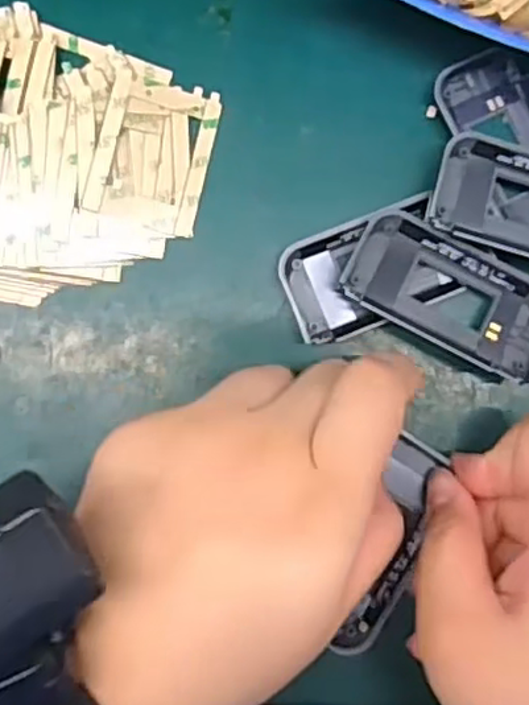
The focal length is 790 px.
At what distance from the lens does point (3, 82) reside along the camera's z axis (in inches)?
10.88

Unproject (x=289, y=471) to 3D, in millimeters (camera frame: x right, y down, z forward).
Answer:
(7, 32, 223)

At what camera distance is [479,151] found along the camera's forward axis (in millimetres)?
278

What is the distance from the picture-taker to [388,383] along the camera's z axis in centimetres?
23.1

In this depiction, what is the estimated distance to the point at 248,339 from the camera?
11.28 inches

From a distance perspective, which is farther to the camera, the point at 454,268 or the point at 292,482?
the point at 454,268

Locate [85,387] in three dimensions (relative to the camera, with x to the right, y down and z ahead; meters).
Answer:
(-0.063, 0.011, 0.283)

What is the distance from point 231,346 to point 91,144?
8.6 centimetres

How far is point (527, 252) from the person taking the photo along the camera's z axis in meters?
0.281

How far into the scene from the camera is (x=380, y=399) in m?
0.229

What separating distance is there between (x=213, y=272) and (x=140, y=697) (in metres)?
0.140

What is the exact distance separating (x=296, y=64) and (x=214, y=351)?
0.112 meters

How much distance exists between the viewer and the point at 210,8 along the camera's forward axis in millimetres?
289

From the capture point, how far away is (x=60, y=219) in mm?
271

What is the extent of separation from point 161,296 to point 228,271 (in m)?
0.026

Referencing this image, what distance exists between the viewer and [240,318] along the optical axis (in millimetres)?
286

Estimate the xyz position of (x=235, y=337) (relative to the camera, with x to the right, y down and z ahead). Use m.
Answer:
(-0.010, -0.006, 0.286)

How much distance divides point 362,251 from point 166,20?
113 mm

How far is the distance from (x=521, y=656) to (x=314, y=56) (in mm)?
213

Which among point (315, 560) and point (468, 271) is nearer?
point (315, 560)

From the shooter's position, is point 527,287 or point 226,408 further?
point 527,287
